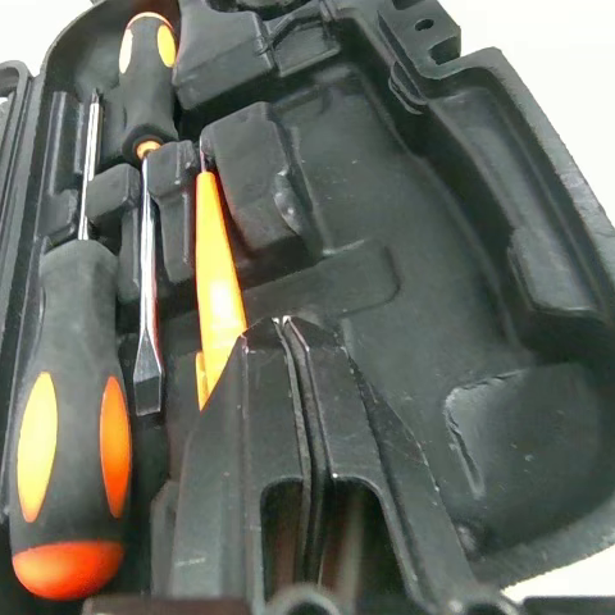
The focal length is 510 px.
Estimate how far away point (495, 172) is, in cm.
10.3
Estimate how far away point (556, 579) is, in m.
0.08
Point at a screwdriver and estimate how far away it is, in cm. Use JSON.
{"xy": [68, 461], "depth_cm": 9.9}
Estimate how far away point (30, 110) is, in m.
0.20
